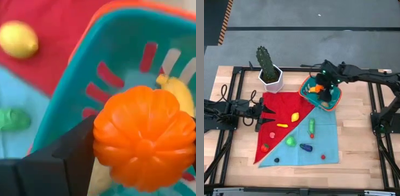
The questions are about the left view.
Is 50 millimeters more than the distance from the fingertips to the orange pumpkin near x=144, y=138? Yes
